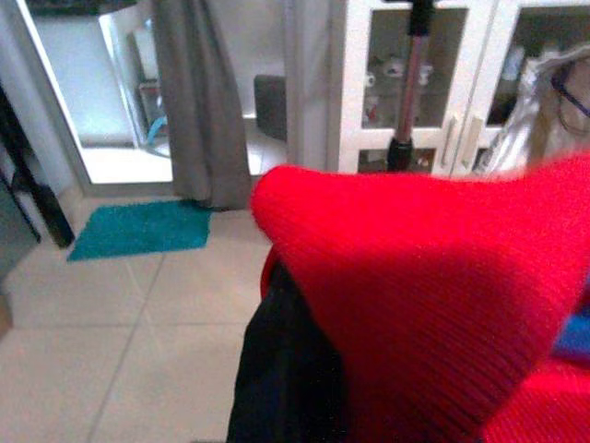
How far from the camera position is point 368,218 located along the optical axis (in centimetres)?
6.2

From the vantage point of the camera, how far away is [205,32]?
3.474ft

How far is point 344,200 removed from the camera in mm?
65

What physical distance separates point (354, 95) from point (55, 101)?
3.473 feet

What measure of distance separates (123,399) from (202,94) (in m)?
0.868

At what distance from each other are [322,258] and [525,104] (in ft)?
2.026

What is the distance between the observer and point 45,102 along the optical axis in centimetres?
130.1

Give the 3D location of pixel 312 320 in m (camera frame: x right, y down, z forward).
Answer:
(0.002, 0.017, 0.064)

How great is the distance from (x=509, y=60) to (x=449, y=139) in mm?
264

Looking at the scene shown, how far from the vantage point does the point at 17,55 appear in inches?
46.63

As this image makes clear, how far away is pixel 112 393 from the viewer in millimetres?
908

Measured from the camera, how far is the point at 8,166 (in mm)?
1170

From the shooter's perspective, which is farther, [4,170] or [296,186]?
[4,170]

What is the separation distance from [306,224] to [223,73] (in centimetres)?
118.7

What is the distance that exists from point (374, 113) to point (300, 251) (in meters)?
1.067

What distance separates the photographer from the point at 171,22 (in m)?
1.038

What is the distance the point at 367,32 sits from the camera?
90.1 cm

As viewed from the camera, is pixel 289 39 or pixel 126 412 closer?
pixel 126 412

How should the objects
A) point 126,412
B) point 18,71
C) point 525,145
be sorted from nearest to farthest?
point 525,145, point 126,412, point 18,71

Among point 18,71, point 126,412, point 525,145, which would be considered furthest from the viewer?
point 18,71

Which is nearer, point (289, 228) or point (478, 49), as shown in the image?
point (289, 228)

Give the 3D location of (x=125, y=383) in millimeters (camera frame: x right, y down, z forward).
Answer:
(-428, 396, 927)

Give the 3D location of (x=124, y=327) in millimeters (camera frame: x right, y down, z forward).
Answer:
(-486, 291, 1048)
